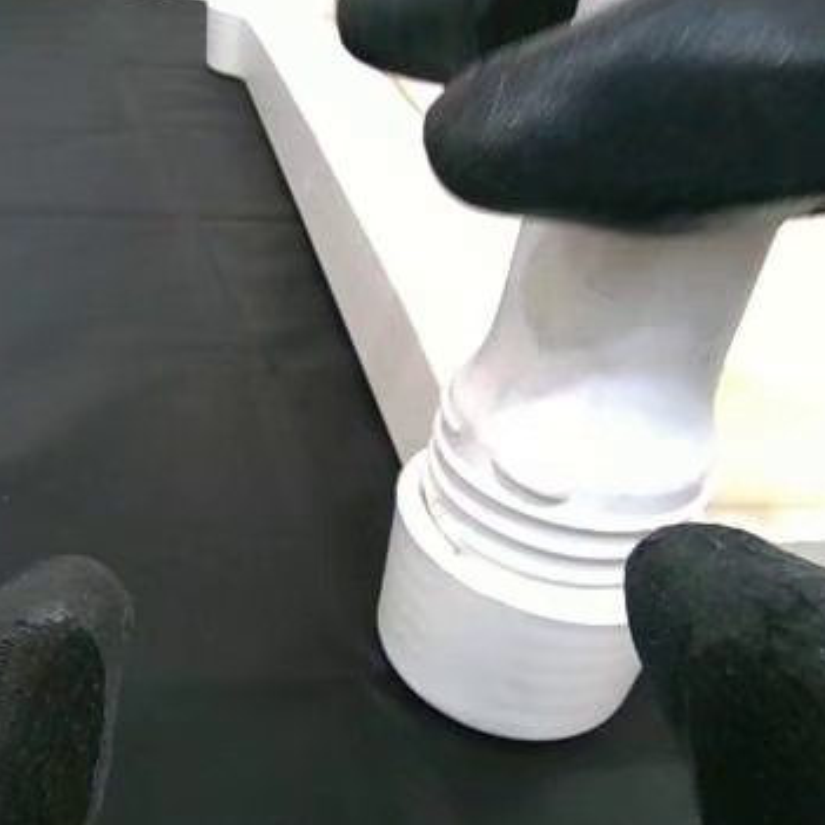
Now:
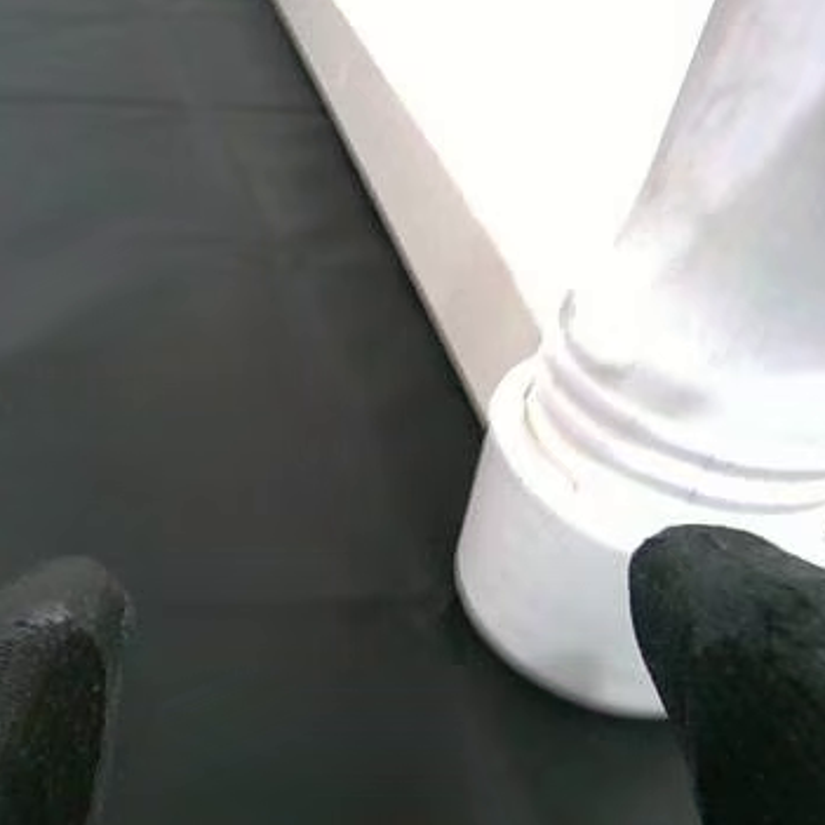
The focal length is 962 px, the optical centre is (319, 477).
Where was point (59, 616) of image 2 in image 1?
on the gripper
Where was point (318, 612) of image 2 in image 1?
[295, 686]
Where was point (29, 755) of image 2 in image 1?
on the gripper
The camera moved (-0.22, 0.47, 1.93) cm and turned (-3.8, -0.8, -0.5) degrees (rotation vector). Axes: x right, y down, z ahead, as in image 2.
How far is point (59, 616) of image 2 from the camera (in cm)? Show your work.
Same point in image 1: it moves with the camera, so can't triangulate
Depth by eye ~ 8.3 cm
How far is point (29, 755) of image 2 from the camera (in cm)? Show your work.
Same point in image 1: it moves with the camera, so can't triangulate
Depth by eye ~ 7.2 cm
